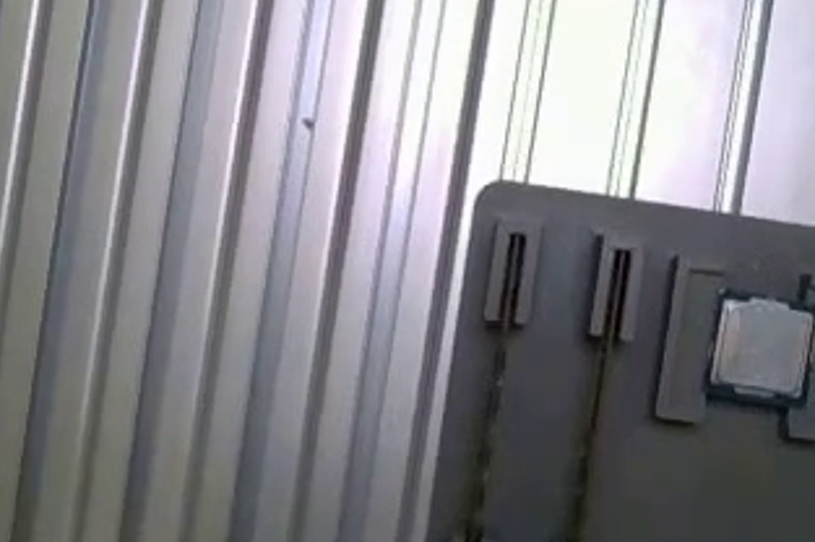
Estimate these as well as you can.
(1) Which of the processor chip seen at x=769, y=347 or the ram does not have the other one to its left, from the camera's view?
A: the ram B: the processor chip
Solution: A
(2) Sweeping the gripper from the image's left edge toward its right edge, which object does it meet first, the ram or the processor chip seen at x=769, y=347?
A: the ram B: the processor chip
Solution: A
